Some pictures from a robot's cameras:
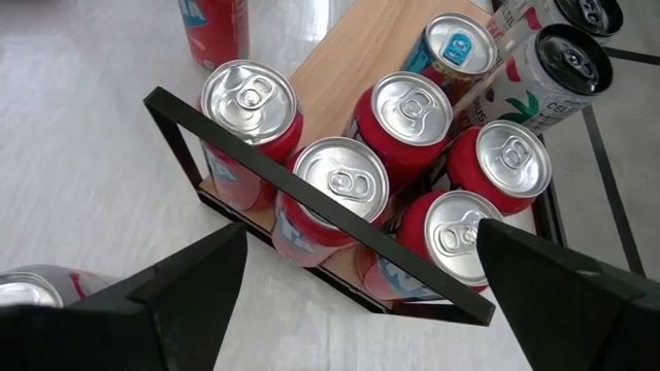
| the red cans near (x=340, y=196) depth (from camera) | 18.2 centimetres. |
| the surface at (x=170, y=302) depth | 6.2 centimetres. |
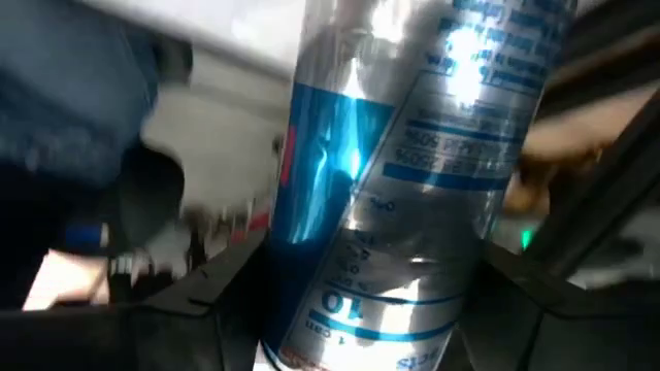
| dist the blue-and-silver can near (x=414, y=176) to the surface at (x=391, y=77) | 2.0 centimetres. |
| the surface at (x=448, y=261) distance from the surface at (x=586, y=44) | 18.3 centimetres. |
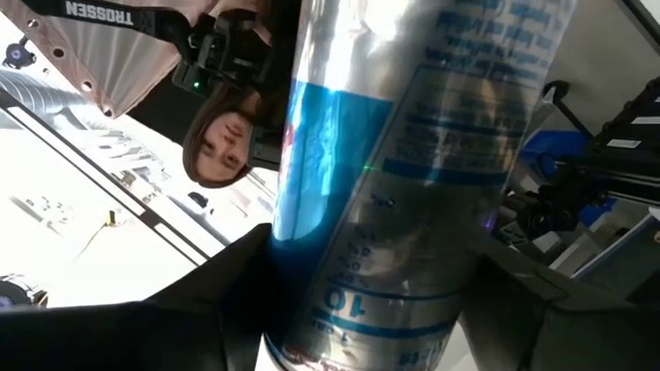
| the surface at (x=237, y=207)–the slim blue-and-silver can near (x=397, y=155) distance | 381.7 centimetres. |
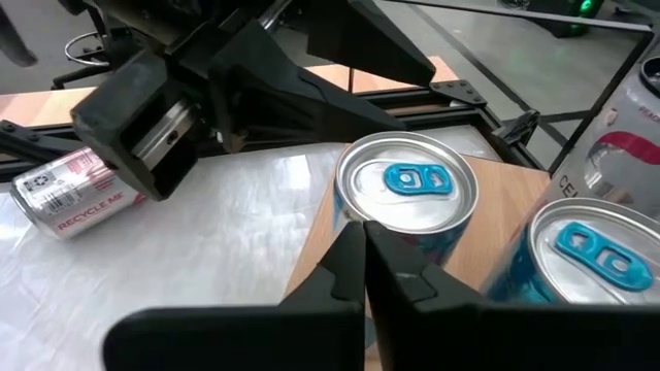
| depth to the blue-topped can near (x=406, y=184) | 12.1 centimetres. |
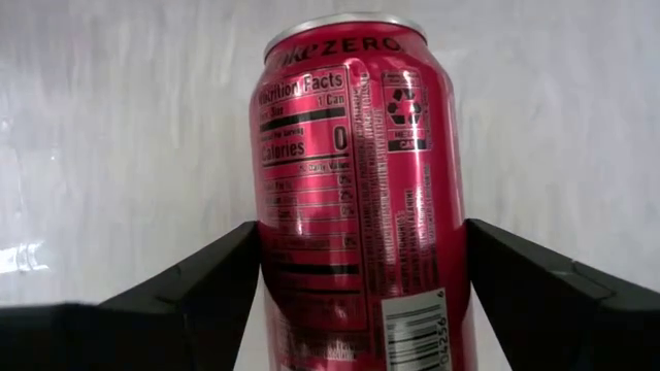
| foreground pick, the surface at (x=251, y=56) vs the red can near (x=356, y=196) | The red can near (x=356, y=196). |
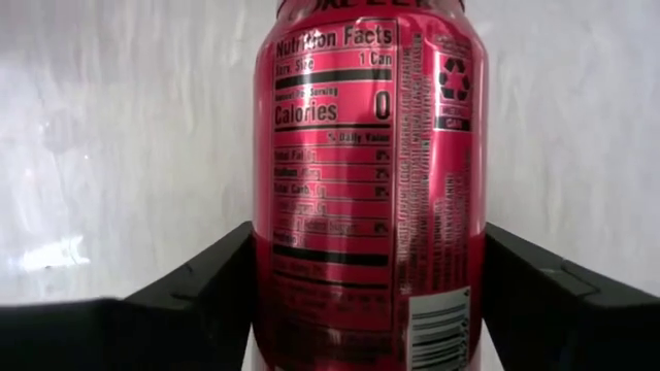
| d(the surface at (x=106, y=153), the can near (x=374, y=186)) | 12.1 centimetres. |
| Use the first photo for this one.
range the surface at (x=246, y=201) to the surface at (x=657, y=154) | 220.4 centimetres. |
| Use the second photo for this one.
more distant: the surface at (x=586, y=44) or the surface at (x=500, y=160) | The surface at (x=586, y=44). |
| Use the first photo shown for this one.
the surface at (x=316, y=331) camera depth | 30.5 centimetres. |
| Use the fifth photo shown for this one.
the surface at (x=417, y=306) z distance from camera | 7.5 centimetres. |
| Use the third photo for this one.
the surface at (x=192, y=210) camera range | 369.7 centimetres. |
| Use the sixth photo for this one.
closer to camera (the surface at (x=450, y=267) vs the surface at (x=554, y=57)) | The surface at (x=450, y=267). |
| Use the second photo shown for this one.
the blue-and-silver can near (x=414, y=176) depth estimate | 6.8 centimetres. |
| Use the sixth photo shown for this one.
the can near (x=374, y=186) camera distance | 7.1 centimetres. |
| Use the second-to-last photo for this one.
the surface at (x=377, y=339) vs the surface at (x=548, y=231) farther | The surface at (x=548, y=231). |
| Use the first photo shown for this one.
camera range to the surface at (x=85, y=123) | 33.0 centimetres. |
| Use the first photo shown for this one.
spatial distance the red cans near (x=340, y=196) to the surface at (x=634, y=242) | 181.5 centimetres. |
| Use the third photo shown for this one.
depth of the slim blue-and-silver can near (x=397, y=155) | 6.6 centimetres. |
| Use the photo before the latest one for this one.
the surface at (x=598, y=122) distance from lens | 12.9 centimetres. |
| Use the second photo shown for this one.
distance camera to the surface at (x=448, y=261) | 7.5 centimetres. |
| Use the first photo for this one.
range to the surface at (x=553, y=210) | 38.0 centimetres. |
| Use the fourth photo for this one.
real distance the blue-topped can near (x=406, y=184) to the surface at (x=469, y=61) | 246.3 centimetres. |
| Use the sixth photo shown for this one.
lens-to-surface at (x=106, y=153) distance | 13.6 centimetres. |
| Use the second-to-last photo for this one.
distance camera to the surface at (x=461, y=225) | 8.7 centimetres. |
